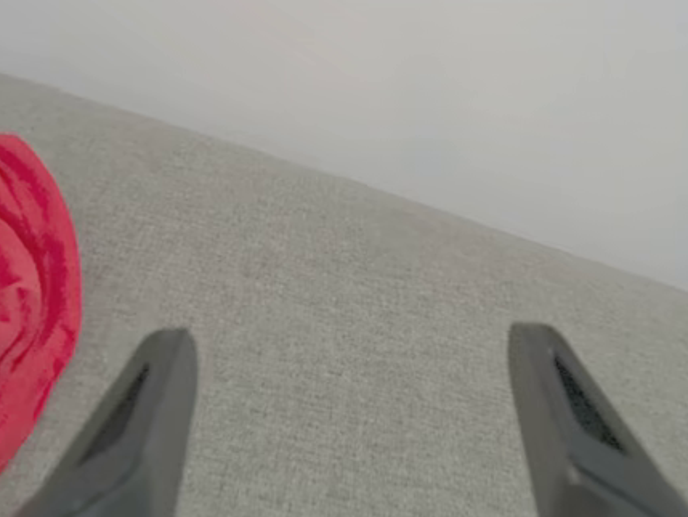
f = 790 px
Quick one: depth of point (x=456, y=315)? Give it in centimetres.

32.2 centimetres.

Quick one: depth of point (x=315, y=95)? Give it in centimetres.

56.3 centimetres.

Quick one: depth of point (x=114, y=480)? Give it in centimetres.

7.7 centimetres.

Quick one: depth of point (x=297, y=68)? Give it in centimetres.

55.3 centimetres.

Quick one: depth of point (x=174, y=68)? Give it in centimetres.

55.3 centimetres.

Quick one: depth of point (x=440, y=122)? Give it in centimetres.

57.4 centimetres.

